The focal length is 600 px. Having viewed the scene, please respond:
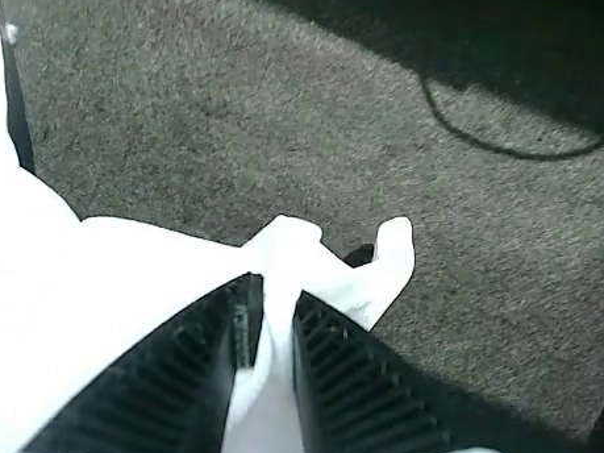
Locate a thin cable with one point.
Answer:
[499,148]

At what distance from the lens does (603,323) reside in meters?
0.250

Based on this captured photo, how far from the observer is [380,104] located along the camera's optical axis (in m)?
0.241

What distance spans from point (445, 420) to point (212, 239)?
0.163m

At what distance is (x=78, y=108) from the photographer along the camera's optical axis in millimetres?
236

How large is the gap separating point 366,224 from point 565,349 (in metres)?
0.096

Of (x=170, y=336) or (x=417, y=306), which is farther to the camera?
(x=417, y=306)

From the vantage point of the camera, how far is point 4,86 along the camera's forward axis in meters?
0.231

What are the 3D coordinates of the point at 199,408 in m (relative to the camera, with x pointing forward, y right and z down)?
(0.095, -0.016, 0.029)

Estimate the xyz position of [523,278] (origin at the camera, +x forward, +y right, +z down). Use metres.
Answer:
(0.249, 0.090, 0.021)

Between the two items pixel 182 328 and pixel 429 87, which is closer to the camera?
pixel 182 328

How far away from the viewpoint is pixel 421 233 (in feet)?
0.808

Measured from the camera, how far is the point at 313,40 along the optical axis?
23.6cm

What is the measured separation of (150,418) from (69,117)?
0.177 meters

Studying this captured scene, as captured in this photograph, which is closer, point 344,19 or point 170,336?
point 170,336

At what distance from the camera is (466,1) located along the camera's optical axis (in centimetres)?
23.8

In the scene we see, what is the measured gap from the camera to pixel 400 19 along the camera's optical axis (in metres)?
0.237

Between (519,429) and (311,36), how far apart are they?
0.181m
